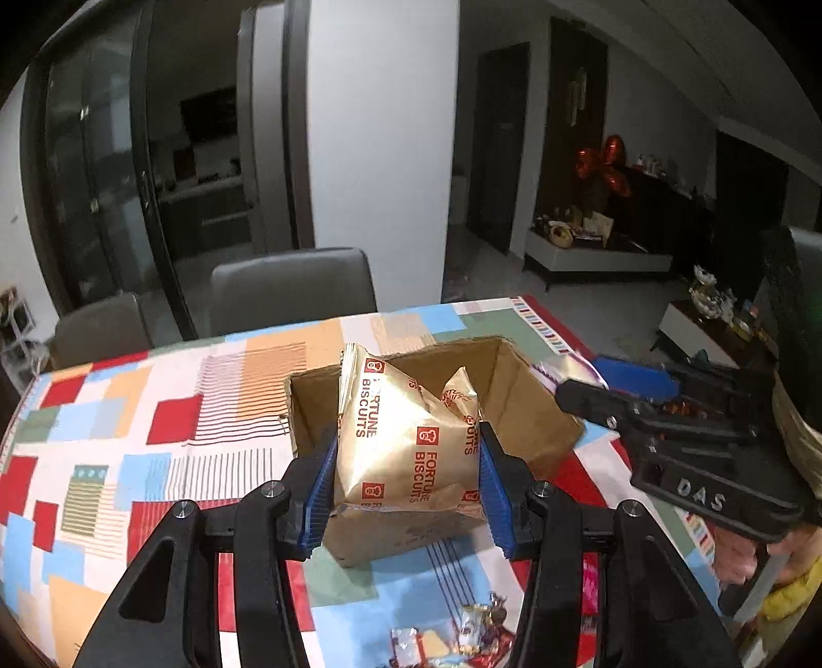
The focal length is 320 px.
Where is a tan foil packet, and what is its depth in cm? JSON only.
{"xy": [406, 450], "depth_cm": 9.7}
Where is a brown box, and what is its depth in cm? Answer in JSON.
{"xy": [523, 413], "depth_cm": 32.8}
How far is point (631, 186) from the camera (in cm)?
187.3
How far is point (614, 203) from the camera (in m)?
2.161
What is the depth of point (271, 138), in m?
1.023
